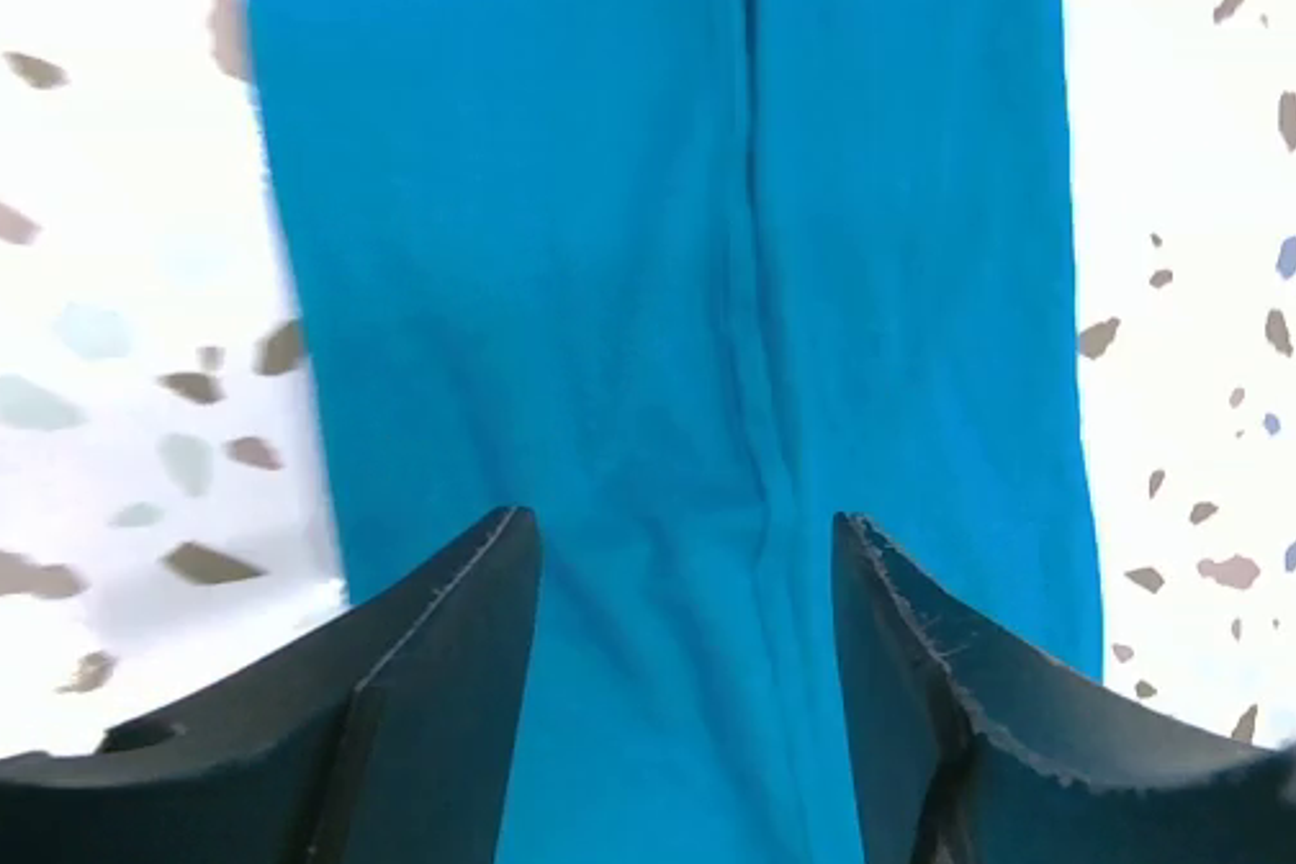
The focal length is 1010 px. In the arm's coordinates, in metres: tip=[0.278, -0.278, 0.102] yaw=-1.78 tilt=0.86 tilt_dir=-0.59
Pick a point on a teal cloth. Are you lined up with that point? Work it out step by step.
Teal cloth: at (659, 42)
Where the gripper would land, going straight down: (544, 454)
Error right in the picture ≈ 0.026 m
Error up in the picture ≈ 0.093 m
Picture right, in the arm's axes = (cos(yaw), sin(yaw)) = (cos(-1.78), sin(-1.78)) = (-0.208, -0.978)
Picture up, in the arm's axes = (-sin(yaw), cos(yaw)) = (0.978, -0.208)
Move = error right × picture right + error up × picture up = 0.026 × (-0.208, -0.978) + 0.093 × (0.978, -0.208) = (0.086, -0.045) m
New position = tip + move = (0.278, -0.278) + (0.086, -0.045) = (0.364, -0.323) m
Length of the move = √(0.086² + (-0.045)²) = 0.097 m
Lined up (within 0.02 m)? 0.097 ≥ 0.02, so no
